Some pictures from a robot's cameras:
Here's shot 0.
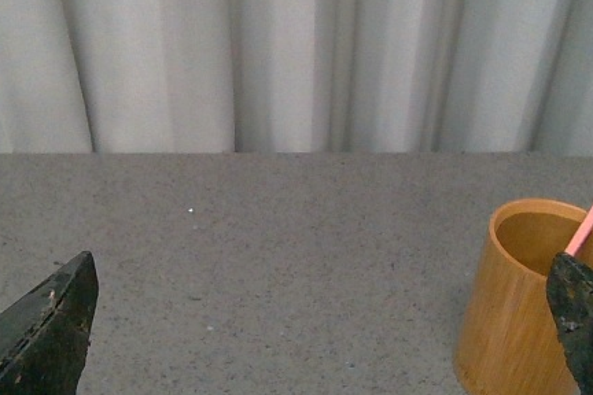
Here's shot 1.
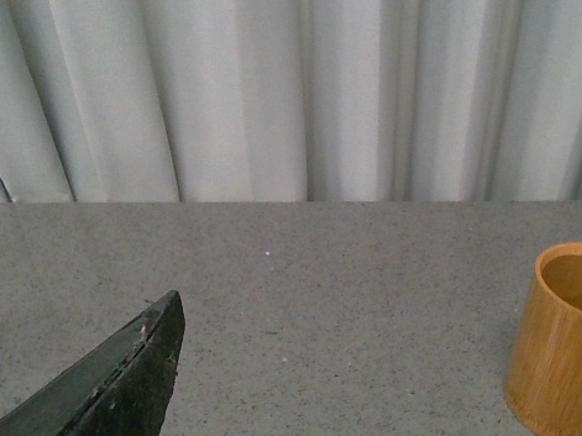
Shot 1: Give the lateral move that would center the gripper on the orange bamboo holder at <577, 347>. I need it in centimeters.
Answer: My estimate is 14.7 centimeters to the right.
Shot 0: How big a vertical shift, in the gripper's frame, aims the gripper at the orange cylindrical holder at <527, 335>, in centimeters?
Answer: 19.2 centimeters down.
